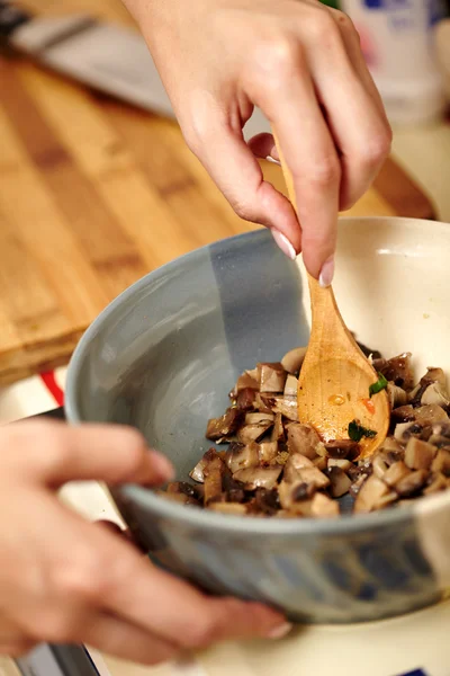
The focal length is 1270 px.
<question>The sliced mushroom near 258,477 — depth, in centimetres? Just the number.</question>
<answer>65.5</answer>
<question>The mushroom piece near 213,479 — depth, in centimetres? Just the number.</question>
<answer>65.5</answer>
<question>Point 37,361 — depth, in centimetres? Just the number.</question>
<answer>82.3</answer>
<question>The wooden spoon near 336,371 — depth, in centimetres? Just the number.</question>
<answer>69.9</answer>
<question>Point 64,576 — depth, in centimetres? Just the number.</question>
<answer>52.5</answer>
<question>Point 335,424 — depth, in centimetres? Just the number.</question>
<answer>70.2</answer>
